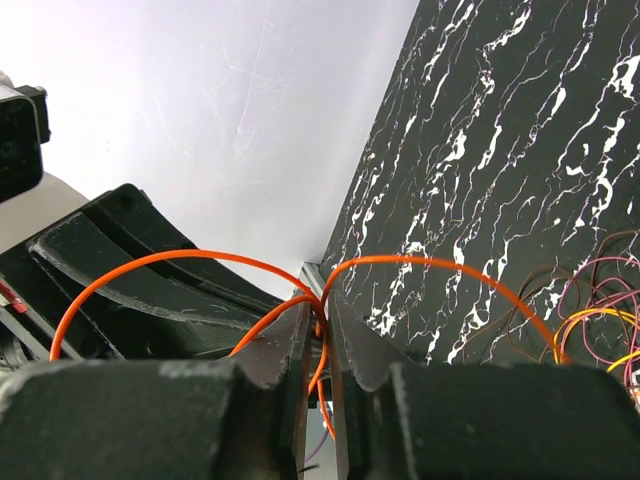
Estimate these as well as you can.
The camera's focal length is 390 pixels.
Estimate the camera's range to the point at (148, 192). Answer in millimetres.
692
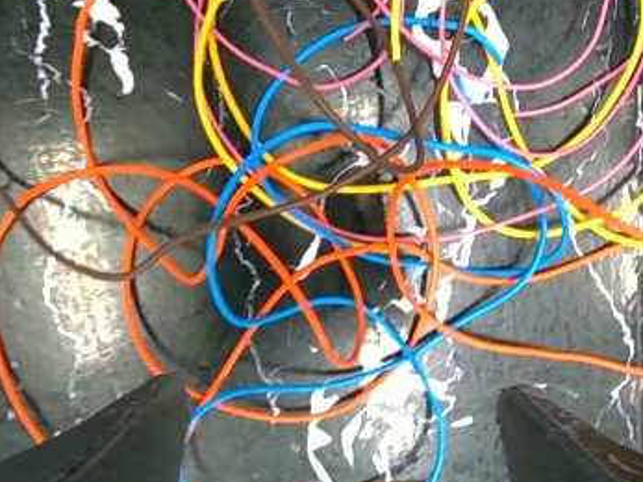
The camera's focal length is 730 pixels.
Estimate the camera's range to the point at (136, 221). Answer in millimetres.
197
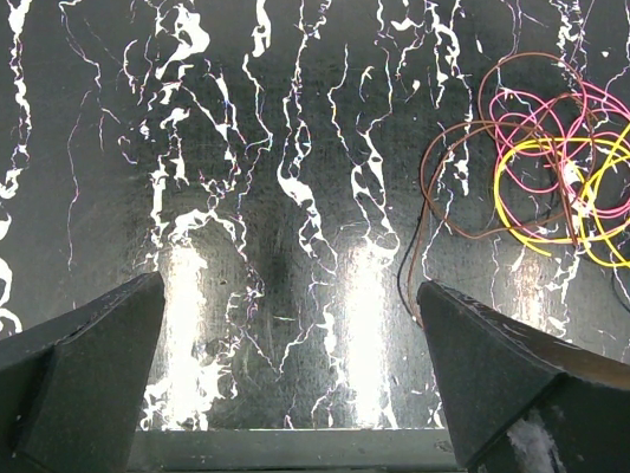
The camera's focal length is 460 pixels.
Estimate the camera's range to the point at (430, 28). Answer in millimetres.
353
